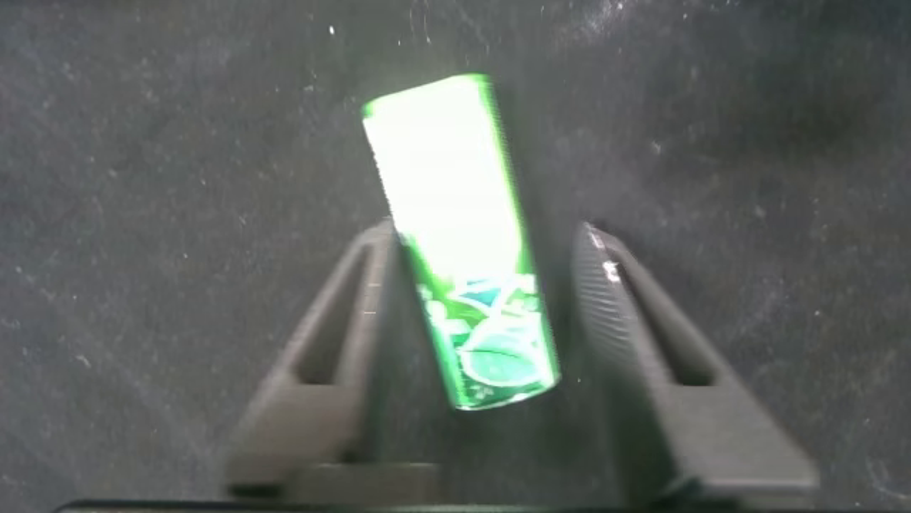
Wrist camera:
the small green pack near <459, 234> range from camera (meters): 0.11
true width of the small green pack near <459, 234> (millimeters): 28
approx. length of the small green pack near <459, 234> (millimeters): 77
